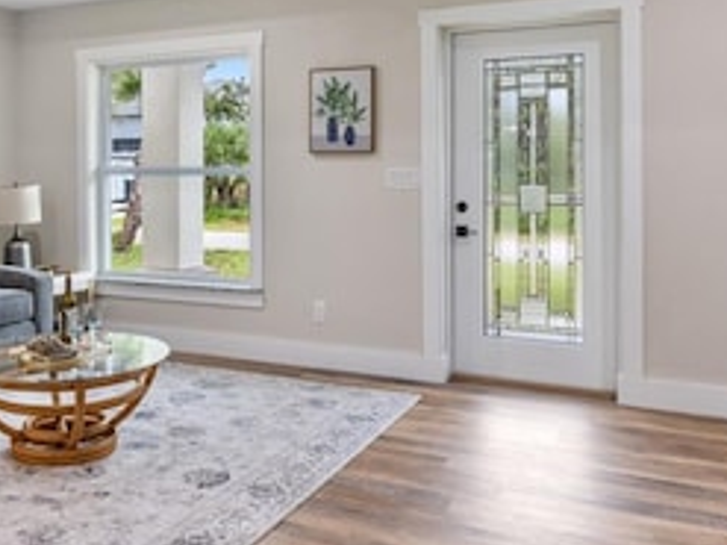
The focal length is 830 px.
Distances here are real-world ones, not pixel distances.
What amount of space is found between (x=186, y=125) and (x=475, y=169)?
2055 mm

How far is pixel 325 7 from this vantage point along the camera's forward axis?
5074 mm

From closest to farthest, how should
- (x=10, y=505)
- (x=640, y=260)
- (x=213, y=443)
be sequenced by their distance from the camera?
(x=10, y=505)
(x=213, y=443)
(x=640, y=260)

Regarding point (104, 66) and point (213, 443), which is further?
point (104, 66)

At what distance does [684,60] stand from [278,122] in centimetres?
234

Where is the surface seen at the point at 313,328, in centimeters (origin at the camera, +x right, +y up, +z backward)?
(-35, -33, -533)

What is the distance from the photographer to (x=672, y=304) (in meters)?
4.59

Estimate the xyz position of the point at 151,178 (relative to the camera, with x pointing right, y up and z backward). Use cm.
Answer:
(-156, 69, -583)

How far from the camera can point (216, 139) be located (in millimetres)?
5590

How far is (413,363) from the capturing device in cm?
509

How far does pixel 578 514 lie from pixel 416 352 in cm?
195

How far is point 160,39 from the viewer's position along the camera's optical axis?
5448mm

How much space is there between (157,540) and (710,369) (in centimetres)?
301

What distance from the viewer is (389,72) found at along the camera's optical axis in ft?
16.3

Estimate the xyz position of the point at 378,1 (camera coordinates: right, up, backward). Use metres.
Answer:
(0.07, 1.66, -4.95)

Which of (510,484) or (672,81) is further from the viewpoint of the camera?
(672,81)

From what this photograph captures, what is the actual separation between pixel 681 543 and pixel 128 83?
4.54m

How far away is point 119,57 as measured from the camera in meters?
5.63

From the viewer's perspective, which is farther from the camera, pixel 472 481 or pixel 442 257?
pixel 442 257

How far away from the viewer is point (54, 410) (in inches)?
131

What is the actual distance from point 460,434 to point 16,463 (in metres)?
2.02

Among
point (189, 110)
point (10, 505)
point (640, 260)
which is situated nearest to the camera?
point (10, 505)

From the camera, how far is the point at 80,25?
5680 mm
